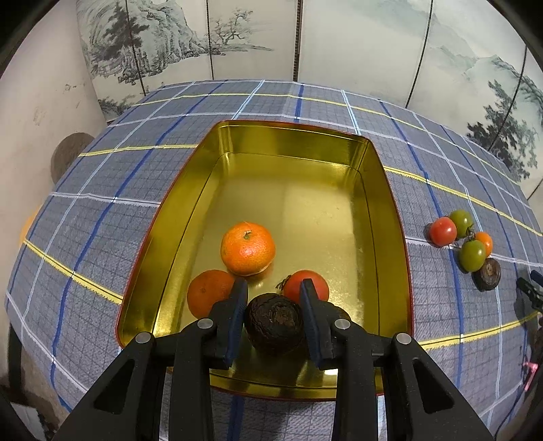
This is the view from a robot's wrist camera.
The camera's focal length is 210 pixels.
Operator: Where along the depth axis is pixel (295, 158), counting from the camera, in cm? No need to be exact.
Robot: Close to 24cm.
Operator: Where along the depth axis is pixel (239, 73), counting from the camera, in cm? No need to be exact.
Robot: Close to 77cm.
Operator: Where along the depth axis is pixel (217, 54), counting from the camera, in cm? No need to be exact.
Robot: Close to 73cm.
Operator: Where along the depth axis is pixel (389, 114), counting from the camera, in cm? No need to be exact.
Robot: Close to 37cm.
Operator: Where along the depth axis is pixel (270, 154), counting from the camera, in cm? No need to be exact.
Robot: Close to 24cm.
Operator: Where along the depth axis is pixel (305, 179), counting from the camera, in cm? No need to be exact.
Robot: Close to 22cm.
